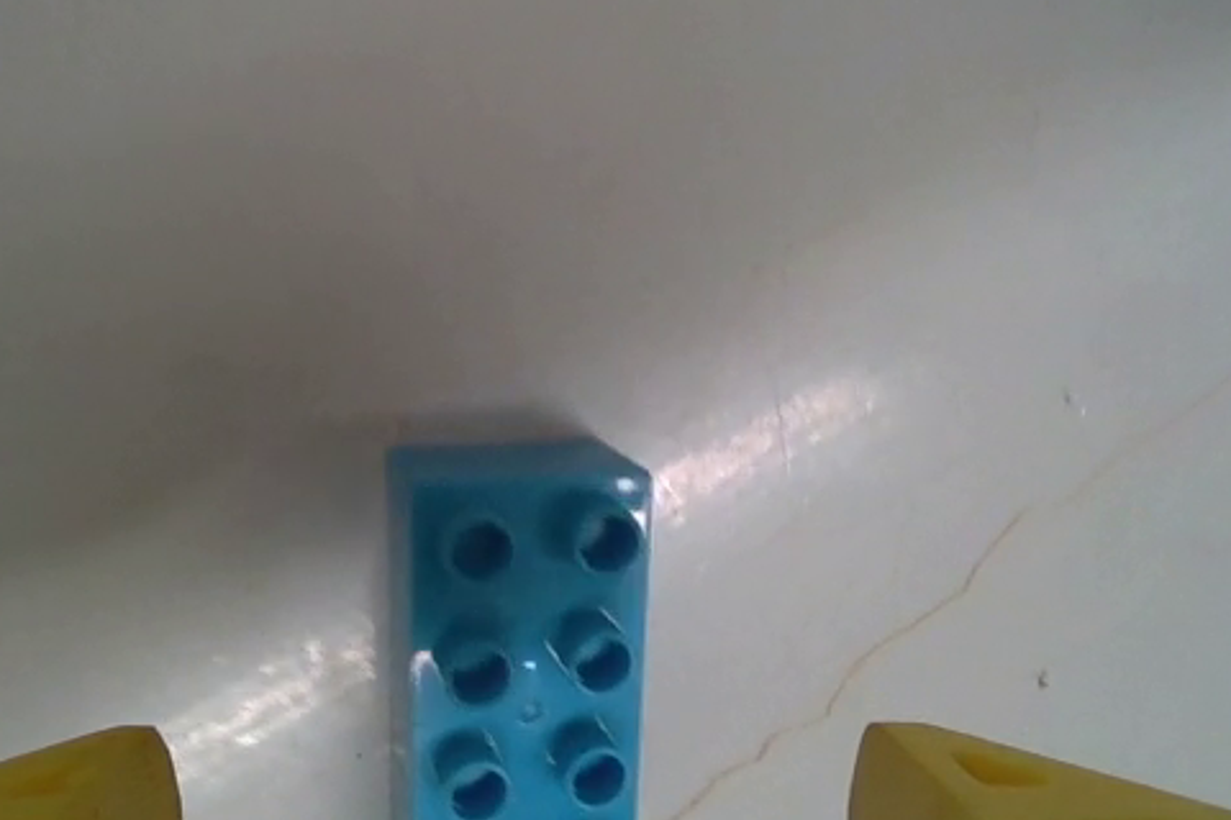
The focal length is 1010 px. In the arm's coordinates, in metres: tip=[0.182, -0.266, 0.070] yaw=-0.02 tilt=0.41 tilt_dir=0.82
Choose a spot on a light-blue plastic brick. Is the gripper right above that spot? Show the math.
Light-blue plastic brick: pixel (521, 539)
Where the gripper would land: (437, 644)
Offset right in the picture ≈ 0.011 m
Offset up in the picture ≈ 0.013 m
Picture right, in the arm's axes = (cos(yaw), sin(yaw)) = (cos(-0.02), sin(-0.02)) = (1.000, -0.020)
Picture up, in the arm's axes = (-sin(yaw), cos(yaw)) = (0.020, 1.000)
Move = offset right * picture right + offset up * picture up = 0.011 * (1.000, -0.020) + 0.013 * (0.020, 1.000) = (0.011, 0.013) m
Goal = tip + move = (0.182, -0.266) + (0.011, 0.013) = (0.193, -0.253) m
Length of the move = sqrt(0.011^2 + 0.013^2) = 0.017 m
Lined up (within 0.02 m)? 0.017 < 0.02, so yes
